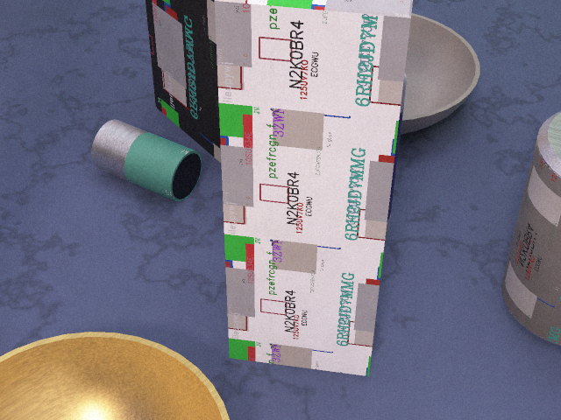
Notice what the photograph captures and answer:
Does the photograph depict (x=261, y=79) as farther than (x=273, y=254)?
No

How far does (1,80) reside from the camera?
0.665 m

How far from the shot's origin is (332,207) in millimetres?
397

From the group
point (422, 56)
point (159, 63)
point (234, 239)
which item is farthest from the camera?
point (422, 56)

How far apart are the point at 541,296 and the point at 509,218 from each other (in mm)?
100

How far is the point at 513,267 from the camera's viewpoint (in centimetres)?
48.4

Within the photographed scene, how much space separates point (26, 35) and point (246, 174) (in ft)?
1.268

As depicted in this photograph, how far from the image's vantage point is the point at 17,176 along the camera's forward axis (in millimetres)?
585

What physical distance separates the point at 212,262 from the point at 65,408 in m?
0.130

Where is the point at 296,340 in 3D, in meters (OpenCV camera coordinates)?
(0.008, 0.065, 0.458)

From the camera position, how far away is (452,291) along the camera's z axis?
51.3 centimetres

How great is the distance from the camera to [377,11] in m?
0.333

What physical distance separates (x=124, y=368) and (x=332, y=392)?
0.343ft

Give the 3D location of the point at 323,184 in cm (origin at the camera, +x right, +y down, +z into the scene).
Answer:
(1.8, -1.1, 38.9)

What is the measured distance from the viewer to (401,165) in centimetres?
59.6

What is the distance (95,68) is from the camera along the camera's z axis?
67.8 cm

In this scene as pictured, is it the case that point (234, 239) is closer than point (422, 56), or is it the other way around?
point (234, 239)

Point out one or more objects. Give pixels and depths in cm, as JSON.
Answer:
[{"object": "box", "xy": [308, 172], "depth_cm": 38.6}]
